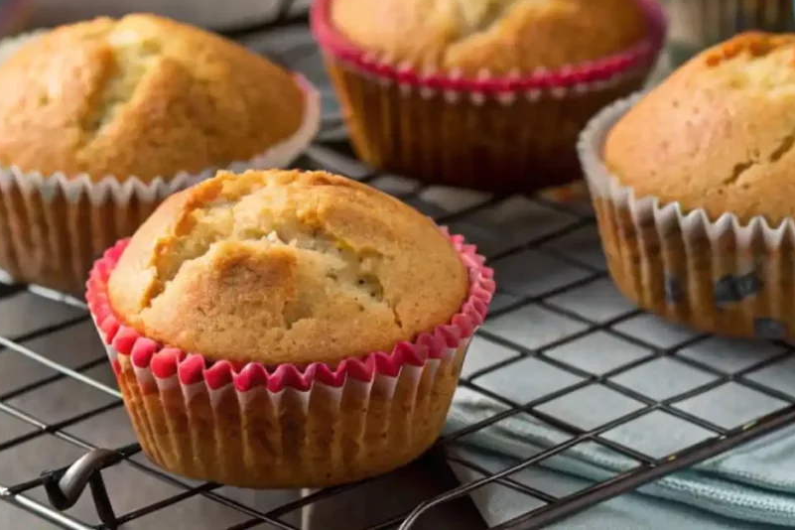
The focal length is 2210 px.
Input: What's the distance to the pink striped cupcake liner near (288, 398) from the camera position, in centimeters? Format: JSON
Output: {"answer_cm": 38.7}
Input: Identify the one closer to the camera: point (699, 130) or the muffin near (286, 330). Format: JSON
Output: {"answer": "muffin near (286, 330)"}
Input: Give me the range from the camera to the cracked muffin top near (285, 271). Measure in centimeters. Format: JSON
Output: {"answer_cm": 39.0}
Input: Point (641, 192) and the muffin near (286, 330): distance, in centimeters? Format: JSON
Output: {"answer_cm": 9.7}
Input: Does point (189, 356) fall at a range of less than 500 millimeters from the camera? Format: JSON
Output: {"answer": true}
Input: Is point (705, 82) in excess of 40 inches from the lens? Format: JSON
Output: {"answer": false}
